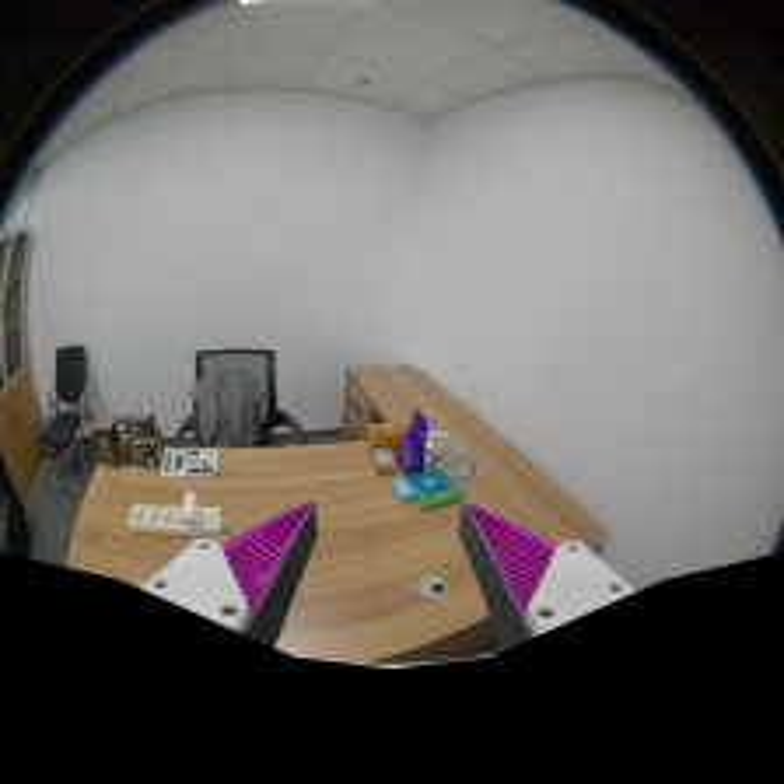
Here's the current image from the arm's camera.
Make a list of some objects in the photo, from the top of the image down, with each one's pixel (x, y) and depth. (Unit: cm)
1. black chair: [260, 365], 138.5 cm
2. gray backpack: [225, 404], 119.7 cm
3. wooden cabinet: [358, 411], 161.1 cm
4. orange cardboard box: [379, 435], 102.5 cm
5. purple bag: [411, 453], 93.9 cm
6. green packet: [432, 488], 86.6 cm
7. blue packet: [400, 488], 85.4 cm
8. white power strip: [204, 516], 58.1 cm

